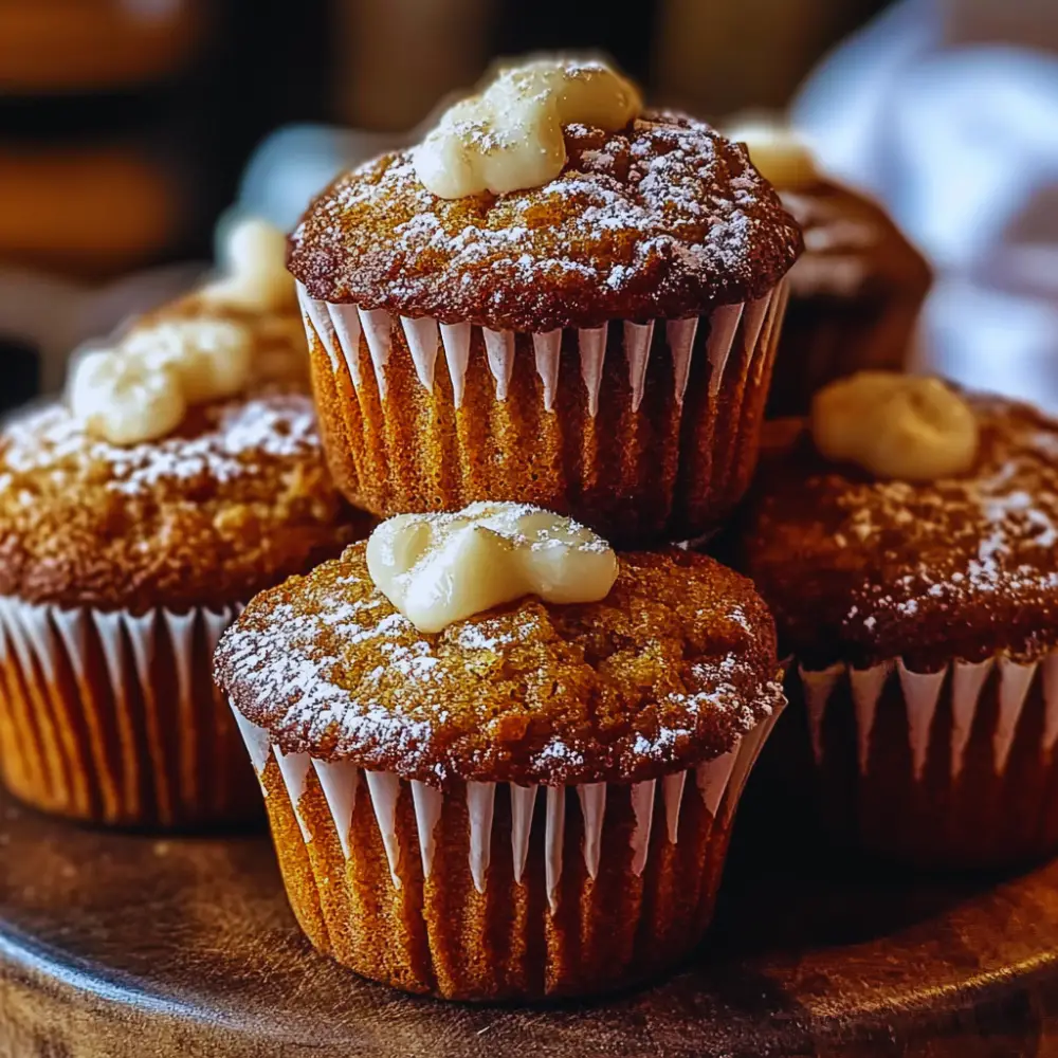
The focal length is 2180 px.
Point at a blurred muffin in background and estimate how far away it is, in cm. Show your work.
Location: (836, 275)
Opposite edges: (787, 127), (857, 370)
Size in the image = sqrt((857 - 787)^2 + (370 - 127)^2) = 253 px
Physical size: about 4.8 cm
Depth = focal length * physical size / size in the image = 2180 * 4.8 / 253 = 41.4 cm
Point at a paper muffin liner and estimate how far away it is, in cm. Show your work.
Location: (499, 871)
Opposite edges: (279, 862), (719, 875)
Size in the image = sqrt((719 - 279)^2 + (875 - 862)^2) = 440 px
Physical size: about 5.9 cm
Depth = focal length * physical size / size in the image = 2180 * 5.9 / 440 = 29.2 cm
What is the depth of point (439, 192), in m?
0.299
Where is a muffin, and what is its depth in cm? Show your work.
Location: (504, 749)
Opposite edges: (250, 749), (758, 749)
Size in the image = 758 - 250 = 508 px
Physical size: about 6.7 cm
Depth = focal length * physical size / size in the image = 2180 * 6.7 / 508 = 28.8 cm
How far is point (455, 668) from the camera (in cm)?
28.0
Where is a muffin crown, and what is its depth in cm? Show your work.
Location: (508, 675)
Opposite edges: (220, 679), (774, 671)
Size in the image = sqrt((774 - 220)^2 + (679 - 671)^2) = 554 px
Physical size: about 7.2 cm
Depth = focal length * physical size / size in the image = 2180 * 7.2 / 554 = 28.3 cm
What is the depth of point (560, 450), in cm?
30.0
